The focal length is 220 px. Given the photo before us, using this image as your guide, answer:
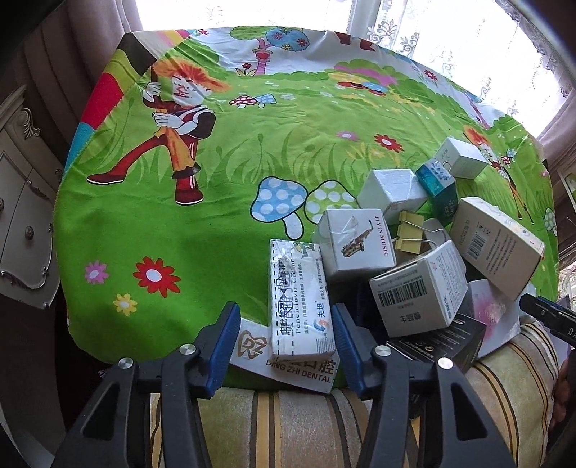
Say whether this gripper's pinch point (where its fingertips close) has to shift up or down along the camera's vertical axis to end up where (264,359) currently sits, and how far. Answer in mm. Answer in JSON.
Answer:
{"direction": "down", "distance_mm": 29}

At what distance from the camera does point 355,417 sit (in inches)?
3.70

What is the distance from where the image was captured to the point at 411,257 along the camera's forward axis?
6.33 inches

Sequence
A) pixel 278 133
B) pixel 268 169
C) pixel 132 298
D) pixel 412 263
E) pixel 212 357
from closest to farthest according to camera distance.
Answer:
pixel 212 357
pixel 412 263
pixel 132 298
pixel 268 169
pixel 278 133

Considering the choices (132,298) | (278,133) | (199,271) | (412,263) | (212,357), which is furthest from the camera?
(278,133)

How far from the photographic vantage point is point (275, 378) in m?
0.113

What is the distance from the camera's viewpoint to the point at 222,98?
0.831 feet

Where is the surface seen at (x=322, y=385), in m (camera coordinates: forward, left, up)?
(0.113, -0.023, -0.081)

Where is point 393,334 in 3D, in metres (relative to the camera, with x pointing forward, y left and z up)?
(0.111, -0.064, -0.050)

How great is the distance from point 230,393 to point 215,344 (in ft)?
0.226

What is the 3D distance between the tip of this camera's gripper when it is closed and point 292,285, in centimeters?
1.7

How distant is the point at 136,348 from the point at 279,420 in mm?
104

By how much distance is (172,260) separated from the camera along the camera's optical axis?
0.153 m

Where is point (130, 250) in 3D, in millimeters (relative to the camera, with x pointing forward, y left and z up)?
(136, 114, -1)

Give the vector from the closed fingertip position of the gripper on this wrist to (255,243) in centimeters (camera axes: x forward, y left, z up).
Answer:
(3.5, 2.1, 3.9)

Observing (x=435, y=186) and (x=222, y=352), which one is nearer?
(x=222, y=352)

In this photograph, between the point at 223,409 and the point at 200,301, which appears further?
the point at 200,301

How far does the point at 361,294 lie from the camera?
131mm

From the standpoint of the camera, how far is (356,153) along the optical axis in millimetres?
219

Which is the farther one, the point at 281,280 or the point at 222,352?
the point at 281,280

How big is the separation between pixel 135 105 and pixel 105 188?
117 millimetres

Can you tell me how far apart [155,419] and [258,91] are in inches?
14.89

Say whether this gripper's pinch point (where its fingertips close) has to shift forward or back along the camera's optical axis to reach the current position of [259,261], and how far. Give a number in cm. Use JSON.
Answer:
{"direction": "forward", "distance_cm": 3.0}

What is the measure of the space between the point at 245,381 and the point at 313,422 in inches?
2.03

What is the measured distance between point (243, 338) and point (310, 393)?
0.182 ft

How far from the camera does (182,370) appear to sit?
0.062 metres

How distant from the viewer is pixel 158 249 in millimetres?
150
